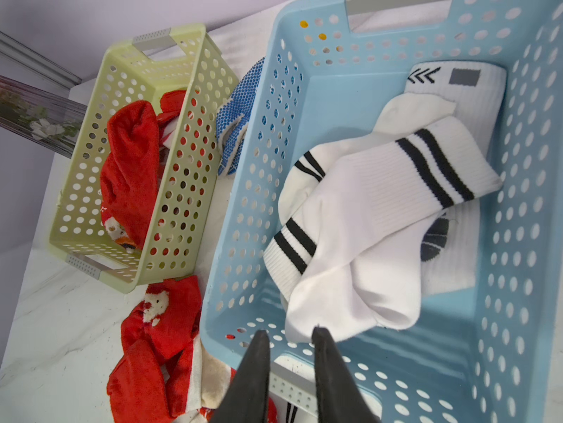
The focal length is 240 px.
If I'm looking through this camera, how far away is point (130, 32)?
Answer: Roughly 45.8 cm.
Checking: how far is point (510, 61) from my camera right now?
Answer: Roughly 19.2 cm.
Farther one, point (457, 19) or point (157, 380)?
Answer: Point (157, 380).
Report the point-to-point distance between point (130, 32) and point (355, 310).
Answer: Roughly 59.2 cm.
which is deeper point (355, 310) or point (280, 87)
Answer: Point (280, 87).
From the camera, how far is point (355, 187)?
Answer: Roughly 18.4 cm.
